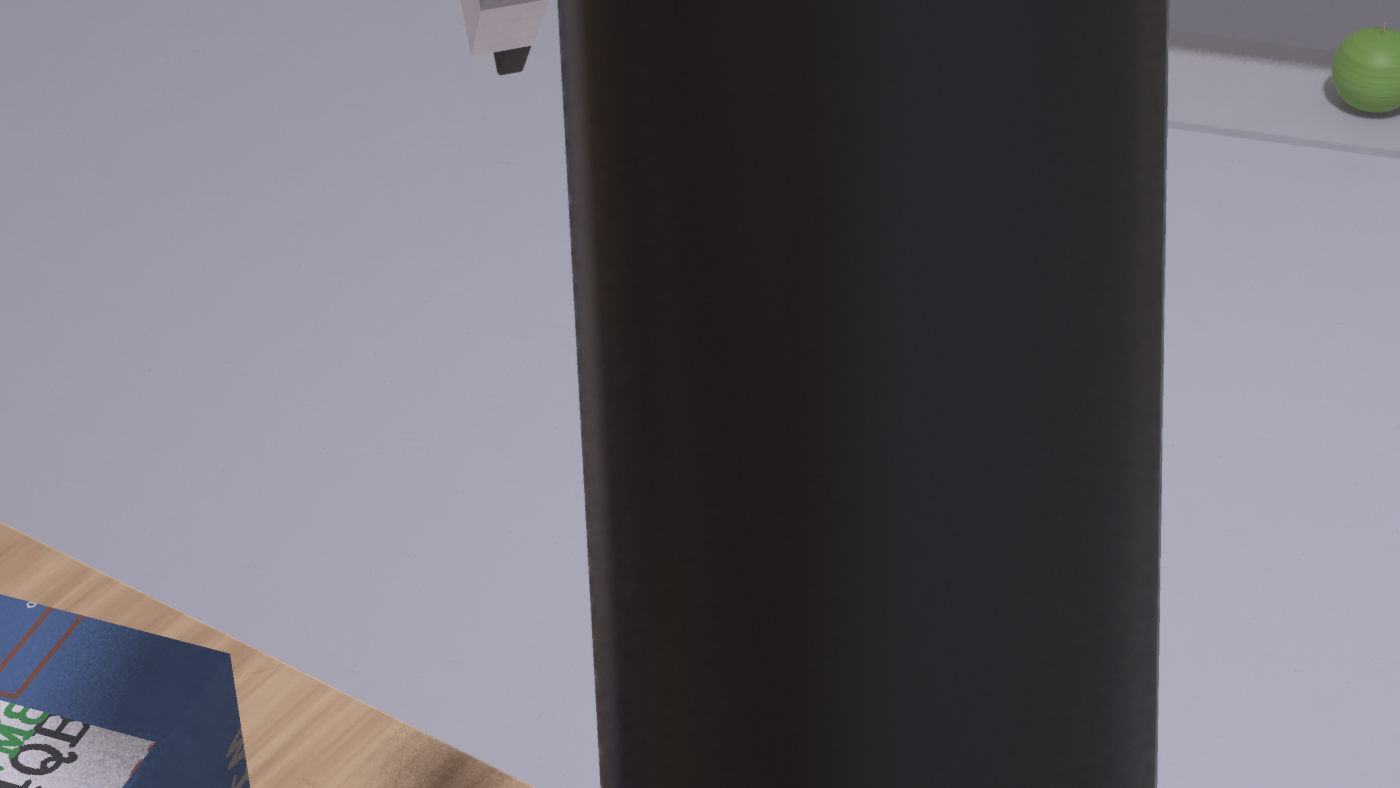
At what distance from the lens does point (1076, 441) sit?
29.8 centimetres

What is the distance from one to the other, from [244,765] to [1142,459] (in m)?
0.245

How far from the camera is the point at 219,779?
494 millimetres

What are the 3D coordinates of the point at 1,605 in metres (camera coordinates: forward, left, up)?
(0.497, 0.130, -0.039)

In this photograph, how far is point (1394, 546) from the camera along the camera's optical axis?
185.0cm

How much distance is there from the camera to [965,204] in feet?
0.930

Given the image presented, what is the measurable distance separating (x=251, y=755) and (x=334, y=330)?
1.382 m

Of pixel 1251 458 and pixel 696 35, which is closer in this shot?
pixel 696 35

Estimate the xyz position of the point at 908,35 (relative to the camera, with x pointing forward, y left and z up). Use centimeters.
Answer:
(27.8, -2.2, 3.7)

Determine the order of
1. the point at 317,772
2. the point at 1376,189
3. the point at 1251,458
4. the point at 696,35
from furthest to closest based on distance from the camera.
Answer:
1. the point at 1376,189
2. the point at 1251,458
3. the point at 317,772
4. the point at 696,35

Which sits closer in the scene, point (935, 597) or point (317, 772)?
point (935, 597)

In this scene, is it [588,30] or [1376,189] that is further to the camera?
[1376,189]

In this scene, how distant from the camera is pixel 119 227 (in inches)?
85.84

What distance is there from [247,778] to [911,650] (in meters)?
0.238

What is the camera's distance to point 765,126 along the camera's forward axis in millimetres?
283

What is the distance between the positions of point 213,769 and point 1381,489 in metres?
1.523

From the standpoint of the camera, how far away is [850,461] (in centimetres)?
29.2

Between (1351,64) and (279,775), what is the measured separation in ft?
5.738

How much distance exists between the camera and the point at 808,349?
28.9cm

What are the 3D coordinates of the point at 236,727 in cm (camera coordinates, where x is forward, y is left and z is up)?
(49.6, 8.6, -6.2)

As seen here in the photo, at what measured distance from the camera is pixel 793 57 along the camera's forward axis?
27.9cm

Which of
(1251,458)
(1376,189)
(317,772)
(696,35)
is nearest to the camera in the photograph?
(696,35)

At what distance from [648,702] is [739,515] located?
0.031 meters
